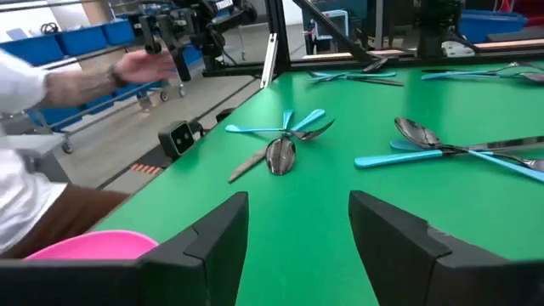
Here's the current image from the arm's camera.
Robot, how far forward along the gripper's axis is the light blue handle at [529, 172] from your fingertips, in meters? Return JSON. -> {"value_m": 0.158}
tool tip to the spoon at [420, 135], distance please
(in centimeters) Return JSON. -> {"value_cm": 29.7}
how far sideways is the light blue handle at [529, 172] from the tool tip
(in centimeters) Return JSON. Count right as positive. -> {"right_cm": 25.1}
